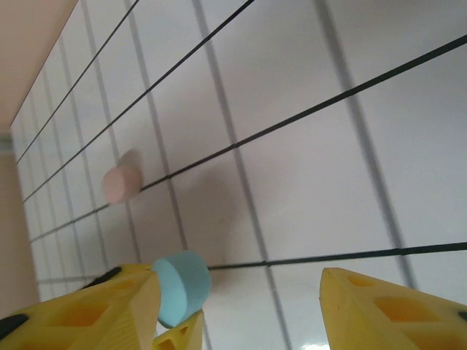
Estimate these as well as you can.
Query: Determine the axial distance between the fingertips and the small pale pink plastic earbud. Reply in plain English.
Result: Along the gripper's pointing direction, the small pale pink plastic earbud lies ahead of the fingertips by 22.7 centimeters.
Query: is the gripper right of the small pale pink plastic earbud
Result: Yes
